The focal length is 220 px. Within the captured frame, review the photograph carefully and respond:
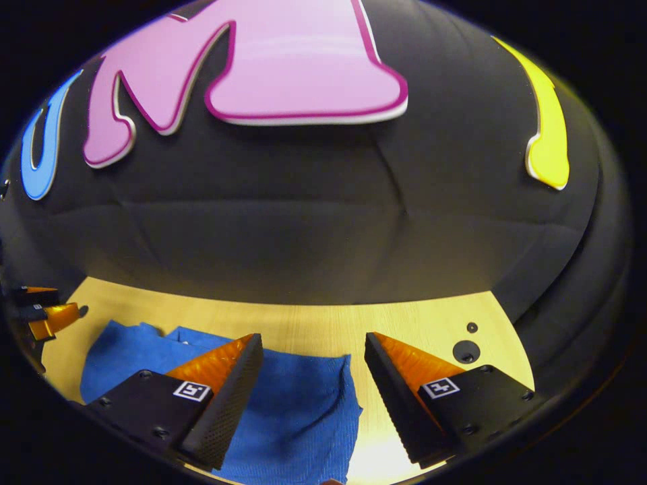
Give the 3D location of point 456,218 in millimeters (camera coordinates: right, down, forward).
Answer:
(169, -35, 235)

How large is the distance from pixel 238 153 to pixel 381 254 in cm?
22.0

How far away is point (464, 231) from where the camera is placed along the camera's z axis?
0.826 feet

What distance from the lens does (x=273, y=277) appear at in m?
0.31

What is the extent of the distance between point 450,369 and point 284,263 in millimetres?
245

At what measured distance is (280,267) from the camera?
0.959ft

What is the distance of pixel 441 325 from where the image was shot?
1.062 feet

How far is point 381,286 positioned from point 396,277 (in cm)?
3.4

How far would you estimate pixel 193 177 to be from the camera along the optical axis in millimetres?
178

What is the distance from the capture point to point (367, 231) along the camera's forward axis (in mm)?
248

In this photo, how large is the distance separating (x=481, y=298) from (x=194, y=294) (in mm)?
614

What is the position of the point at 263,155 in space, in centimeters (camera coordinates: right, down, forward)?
(-5.0, -8.6, 16.9)

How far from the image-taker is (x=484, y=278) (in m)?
0.34

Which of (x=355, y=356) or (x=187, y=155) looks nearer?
(x=187, y=155)

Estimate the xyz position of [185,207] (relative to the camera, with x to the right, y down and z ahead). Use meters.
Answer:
(-0.155, -0.047, 0.206)

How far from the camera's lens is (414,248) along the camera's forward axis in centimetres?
27.4

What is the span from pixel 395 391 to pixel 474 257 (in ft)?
1.03

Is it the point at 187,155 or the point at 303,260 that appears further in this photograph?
the point at 303,260

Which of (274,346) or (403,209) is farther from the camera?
(274,346)

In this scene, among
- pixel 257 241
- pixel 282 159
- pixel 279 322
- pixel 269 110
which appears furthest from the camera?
pixel 279 322

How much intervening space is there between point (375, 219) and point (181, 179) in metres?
0.21

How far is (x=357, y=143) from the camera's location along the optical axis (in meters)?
0.17

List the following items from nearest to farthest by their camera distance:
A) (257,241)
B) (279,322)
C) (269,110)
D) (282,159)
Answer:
1. (269,110)
2. (282,159)
3. (257,241)
4. (279,322)
